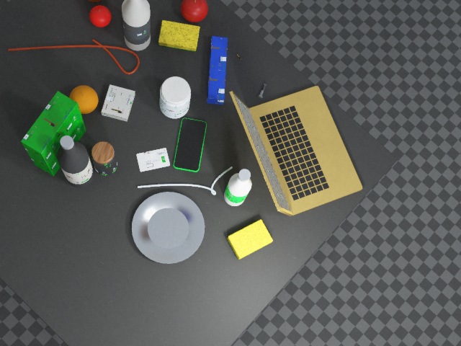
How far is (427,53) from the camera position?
3039 millimetres

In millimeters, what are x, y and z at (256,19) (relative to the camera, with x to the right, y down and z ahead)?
(111, -667, 2995)

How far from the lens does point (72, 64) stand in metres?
1.999

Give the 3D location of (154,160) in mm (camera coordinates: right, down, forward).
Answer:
(-214, -36, 1949)

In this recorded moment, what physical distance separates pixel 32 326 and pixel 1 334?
0.110 m

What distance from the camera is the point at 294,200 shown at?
6.395 feet

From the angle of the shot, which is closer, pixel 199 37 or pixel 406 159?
pixel 199 37

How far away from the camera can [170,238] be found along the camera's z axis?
1.893 metres

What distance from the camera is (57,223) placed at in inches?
73.82

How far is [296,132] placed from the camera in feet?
6.571

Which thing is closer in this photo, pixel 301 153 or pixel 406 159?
pixel 301 153

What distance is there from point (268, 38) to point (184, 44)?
1.020 m

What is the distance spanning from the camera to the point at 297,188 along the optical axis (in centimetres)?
195.9

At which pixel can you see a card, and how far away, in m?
(153, 159), 1.949 m

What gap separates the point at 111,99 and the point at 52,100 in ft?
0.801

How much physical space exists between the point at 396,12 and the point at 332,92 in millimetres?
499

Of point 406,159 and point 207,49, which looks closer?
point 207,49

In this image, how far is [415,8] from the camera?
3092 mm
